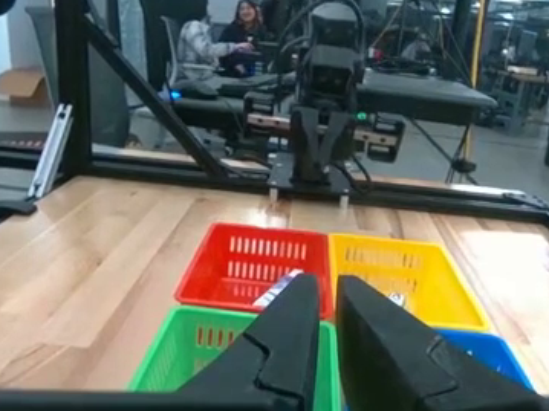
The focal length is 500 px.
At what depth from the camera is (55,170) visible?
0.71 meters

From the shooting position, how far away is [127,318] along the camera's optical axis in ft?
1.38

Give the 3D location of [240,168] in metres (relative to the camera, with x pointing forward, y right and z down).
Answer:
(0.805, -0.054, -0.059)

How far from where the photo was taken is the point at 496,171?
4.04 metres

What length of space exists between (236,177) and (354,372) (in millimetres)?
681

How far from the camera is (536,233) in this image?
699 millimetres

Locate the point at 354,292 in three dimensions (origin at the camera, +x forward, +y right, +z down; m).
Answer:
(0.093, 0.015, 0.017)

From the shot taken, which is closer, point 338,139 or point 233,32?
point 338,139

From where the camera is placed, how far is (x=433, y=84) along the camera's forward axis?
1.21 m

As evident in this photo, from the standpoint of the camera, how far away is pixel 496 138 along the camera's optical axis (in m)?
5.21

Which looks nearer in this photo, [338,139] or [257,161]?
[338,139]

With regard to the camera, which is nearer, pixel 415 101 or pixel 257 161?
pixel 257 161

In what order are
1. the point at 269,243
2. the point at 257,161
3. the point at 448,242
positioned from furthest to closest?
the point at 257,161 → the point at 448,242 → the point at 269,243

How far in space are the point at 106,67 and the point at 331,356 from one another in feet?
2.13

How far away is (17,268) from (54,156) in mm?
260

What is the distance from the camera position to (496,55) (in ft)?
15.47

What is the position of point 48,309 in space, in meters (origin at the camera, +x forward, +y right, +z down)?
(0.424, -0.192, 0.088)

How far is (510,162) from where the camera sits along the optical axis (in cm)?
439.9

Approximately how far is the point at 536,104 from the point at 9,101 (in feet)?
16.44

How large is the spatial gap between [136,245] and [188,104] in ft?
2.02

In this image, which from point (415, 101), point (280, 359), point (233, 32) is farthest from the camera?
point (233, 32)

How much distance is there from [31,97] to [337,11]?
4656 mm

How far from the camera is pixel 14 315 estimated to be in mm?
413
